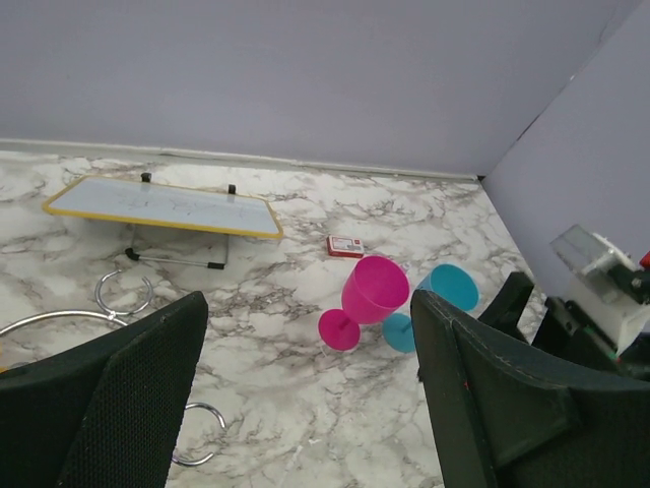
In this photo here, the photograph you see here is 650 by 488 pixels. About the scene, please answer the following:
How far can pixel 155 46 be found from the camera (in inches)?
24.06

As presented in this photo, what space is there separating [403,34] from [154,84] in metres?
0.437

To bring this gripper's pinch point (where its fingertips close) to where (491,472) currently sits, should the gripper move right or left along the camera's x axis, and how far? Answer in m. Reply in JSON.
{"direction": "right", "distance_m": 0.041}

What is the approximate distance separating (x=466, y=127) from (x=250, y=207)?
1.879 feet

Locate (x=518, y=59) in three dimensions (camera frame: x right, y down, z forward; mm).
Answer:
(386, -386, 803)

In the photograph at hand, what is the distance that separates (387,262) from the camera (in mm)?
571

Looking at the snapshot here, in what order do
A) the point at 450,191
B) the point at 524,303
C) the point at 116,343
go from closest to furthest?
the point at 116,343 < the point at 524,303 < the point at 450,191

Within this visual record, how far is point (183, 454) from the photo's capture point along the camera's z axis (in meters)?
0.492

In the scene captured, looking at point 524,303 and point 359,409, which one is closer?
point 524,303

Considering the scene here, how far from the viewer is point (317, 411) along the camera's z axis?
1.901 ft

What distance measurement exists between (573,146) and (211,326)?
0.856m

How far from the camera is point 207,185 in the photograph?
29.57 inches

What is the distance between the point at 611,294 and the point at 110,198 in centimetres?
58.0

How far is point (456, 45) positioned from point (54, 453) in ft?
2.761

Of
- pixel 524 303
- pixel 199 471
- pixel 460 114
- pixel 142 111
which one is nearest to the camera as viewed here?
pixel 524 303

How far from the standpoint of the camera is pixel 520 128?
0.984 metres

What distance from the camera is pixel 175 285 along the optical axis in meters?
0.616

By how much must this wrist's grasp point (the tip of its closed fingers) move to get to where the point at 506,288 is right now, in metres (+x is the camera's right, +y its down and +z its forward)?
(0.152, 0.013, 0.174)

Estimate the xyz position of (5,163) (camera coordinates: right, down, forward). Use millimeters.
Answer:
(-522, -139, 636)

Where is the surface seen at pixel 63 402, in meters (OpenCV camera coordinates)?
(-0.045, 0.026, 0.067)

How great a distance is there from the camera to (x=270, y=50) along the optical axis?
66.2cm

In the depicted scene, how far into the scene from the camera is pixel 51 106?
25.58 inches

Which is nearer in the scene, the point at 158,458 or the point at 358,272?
the point at 158,458

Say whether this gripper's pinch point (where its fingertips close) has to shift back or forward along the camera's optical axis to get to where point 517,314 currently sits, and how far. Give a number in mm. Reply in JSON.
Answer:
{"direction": "forward", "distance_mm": 172}

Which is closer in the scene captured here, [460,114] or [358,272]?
[358,272]

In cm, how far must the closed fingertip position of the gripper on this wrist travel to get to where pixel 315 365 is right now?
49.7

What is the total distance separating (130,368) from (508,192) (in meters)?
1.111
